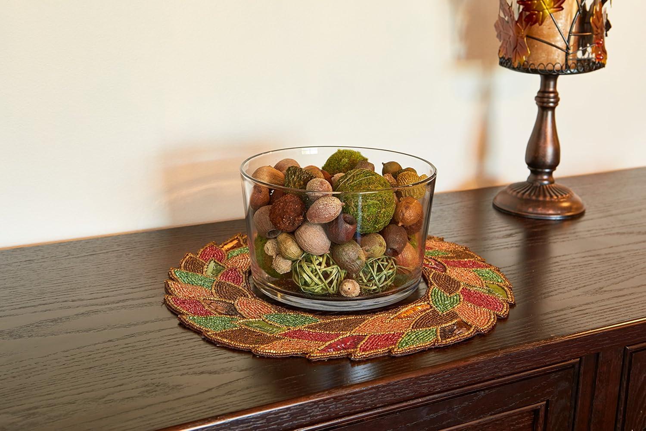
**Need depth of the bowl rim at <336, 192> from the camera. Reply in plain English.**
Depth: 102.1 centimetres.

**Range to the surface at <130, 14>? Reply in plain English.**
Around 125.0 centimetres.

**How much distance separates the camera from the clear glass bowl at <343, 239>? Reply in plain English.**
Estimated at 102.5 centimetres.

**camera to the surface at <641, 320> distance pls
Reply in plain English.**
I'd say 104.9 centimetres.

